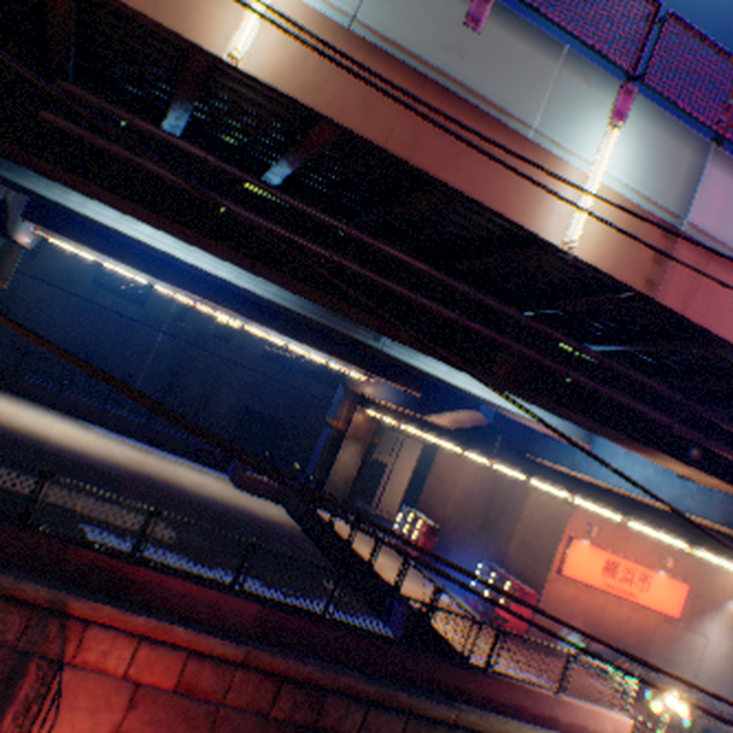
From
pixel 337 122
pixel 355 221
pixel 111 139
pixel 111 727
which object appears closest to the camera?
pixel 337 122

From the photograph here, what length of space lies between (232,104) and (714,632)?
110ft

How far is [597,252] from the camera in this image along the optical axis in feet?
32.2

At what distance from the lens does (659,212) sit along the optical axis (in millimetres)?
10124

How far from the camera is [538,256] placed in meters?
10.3

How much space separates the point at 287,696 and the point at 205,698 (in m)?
1.94

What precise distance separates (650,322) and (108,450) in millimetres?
25761

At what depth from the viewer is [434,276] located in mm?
12356

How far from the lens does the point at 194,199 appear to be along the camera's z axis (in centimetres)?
1107

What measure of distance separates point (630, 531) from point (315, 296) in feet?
78.2

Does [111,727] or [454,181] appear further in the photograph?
[111,727]

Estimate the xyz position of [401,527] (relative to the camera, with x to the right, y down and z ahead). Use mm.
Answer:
(1858, 8575, 40215)

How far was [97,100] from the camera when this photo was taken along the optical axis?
33.0ft

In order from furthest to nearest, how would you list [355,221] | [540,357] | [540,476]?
[540,476] > [540,357] > [355,221]

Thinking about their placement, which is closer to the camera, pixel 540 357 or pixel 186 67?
pixel 186 67

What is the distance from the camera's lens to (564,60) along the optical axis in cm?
929

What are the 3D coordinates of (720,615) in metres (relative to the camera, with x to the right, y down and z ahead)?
(15.90, 10.93, 33.94)

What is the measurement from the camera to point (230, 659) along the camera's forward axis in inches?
678

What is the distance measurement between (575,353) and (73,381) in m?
39.6

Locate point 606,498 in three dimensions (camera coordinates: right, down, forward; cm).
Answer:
(706, 375, 2176)

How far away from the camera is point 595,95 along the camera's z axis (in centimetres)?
953

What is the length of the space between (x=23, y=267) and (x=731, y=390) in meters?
42.0

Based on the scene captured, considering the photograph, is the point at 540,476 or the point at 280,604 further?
the point at 540,476
